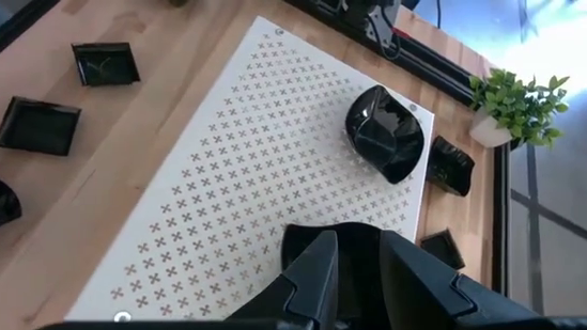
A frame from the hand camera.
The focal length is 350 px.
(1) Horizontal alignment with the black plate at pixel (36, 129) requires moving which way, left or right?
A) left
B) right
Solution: A
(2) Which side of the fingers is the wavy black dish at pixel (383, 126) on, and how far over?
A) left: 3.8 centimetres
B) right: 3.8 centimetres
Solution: B
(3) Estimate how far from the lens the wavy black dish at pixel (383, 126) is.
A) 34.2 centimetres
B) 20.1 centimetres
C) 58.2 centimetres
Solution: A
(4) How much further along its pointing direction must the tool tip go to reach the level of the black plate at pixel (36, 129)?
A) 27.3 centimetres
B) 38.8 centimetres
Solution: A
